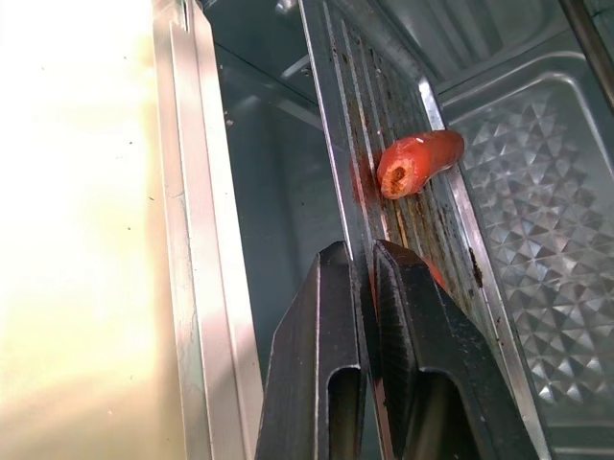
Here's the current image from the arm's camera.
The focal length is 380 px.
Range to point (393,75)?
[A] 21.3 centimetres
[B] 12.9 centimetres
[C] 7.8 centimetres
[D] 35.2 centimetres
[A] 21.3 centimetres
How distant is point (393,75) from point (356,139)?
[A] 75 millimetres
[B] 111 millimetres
[B] 111 millimetres
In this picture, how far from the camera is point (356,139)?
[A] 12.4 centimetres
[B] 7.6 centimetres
[A] 12.4 centimetres
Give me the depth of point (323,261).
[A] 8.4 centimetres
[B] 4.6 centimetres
[A] 8.4 centimetres
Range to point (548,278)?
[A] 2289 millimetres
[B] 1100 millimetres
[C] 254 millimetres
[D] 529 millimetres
[C] 254 millimetres
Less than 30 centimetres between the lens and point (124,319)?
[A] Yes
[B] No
[A] Yes
